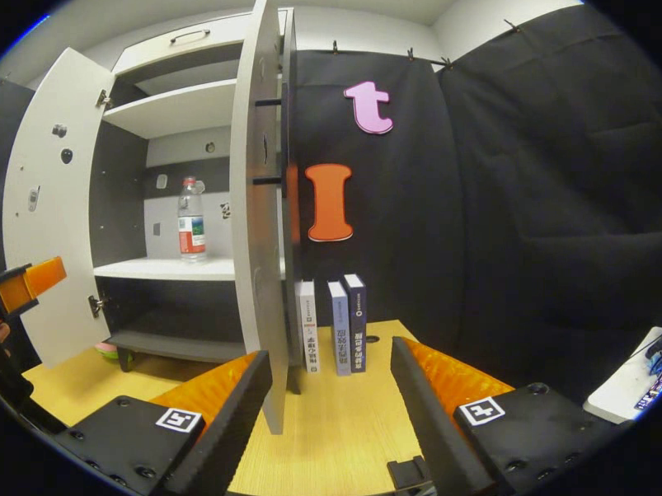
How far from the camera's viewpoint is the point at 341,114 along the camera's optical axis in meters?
0.874

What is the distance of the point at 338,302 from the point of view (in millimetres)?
590

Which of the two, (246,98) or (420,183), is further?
(420,183)

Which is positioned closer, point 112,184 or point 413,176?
point 112,184

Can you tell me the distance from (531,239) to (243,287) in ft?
2.924

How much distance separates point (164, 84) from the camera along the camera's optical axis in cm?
52.6

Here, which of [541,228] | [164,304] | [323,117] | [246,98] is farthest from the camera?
[323,117]

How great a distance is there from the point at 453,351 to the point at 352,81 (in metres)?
1.384

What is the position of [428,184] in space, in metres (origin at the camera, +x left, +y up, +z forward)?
(-0.373, 0.269, 0.922)

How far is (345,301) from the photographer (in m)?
0.591

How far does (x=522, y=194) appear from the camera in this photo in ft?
2.323

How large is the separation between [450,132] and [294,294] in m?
0.961

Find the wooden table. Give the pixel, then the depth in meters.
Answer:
(338, 428), 0.417 meters

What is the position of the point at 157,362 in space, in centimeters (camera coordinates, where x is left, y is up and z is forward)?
(51.4, -40.0, 58.6)

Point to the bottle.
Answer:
[190,220]

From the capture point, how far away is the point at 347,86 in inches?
34.12

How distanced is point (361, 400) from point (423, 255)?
2.078 ft

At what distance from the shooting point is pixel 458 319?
3.234ft

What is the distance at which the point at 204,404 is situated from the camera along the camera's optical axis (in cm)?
8.1
